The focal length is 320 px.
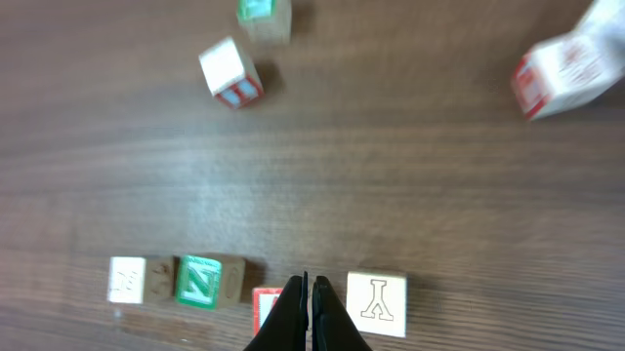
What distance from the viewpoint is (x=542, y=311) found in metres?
0.165

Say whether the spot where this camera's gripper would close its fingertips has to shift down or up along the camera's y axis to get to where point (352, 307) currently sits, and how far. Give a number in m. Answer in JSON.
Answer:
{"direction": "down", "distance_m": 0.035}

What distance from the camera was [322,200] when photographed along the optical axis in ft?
0.701

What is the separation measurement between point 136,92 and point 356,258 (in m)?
0.243

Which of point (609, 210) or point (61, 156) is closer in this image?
point (609, 210)

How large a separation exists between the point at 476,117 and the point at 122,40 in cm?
31.9

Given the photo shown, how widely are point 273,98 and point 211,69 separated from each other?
4.9 cm

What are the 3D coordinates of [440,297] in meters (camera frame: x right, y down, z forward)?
(0.076, 0.071, 0.181)

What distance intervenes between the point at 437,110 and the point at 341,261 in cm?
11.4

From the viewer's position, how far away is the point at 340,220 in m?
0.207

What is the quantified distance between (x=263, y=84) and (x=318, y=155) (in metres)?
0.075

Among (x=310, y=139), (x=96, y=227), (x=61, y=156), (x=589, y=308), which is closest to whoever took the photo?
(x=589, y=308)

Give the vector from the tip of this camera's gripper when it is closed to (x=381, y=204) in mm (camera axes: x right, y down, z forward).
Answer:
(46, -16, 106)

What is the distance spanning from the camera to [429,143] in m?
0.199

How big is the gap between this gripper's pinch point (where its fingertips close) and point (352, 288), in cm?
8.1

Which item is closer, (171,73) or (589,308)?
(589,308)

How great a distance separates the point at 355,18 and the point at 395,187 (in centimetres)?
12.9

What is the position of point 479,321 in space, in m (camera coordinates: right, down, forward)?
(0.094, 0.081, 0.173)

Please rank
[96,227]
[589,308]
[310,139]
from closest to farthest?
[589,308] → [310,139] → [96,227]

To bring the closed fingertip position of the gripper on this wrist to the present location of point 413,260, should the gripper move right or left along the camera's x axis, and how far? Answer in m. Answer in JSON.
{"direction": "right", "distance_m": 0.063}

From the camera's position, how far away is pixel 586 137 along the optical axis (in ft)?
0.569

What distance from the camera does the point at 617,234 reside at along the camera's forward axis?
162 mm

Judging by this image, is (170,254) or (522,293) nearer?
(522,293)

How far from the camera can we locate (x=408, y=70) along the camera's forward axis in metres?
0.212

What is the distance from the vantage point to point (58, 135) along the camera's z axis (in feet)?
1.011

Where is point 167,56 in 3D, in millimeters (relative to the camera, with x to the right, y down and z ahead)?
(-127, -107, 282)

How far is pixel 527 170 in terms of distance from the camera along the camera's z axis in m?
0.179
